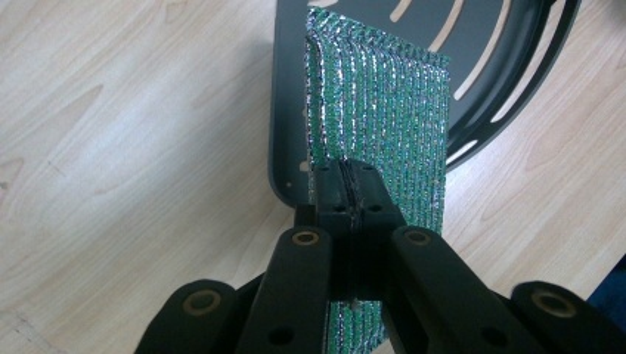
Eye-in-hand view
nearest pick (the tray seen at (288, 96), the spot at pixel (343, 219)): spot at pixel (343, 219)
